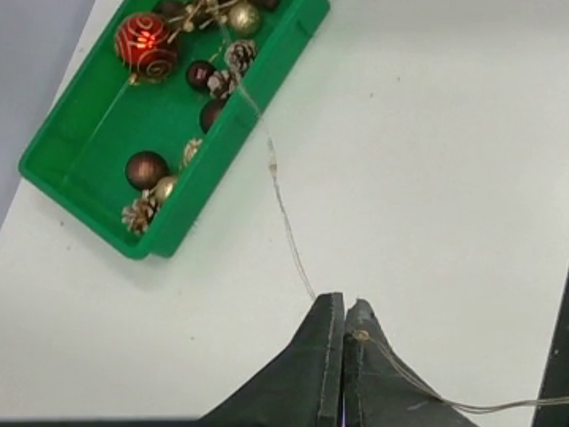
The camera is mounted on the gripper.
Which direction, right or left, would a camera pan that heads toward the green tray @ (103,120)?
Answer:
Left
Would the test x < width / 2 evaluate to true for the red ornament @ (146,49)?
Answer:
Yes
